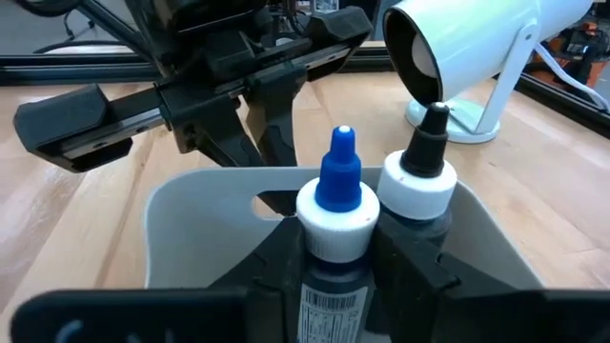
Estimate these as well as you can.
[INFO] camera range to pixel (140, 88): 16.2in
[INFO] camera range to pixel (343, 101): 15.7in
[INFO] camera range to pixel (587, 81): 83.5in
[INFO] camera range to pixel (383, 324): 5.9in
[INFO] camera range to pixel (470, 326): 1.9in
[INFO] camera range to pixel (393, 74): 19.0in
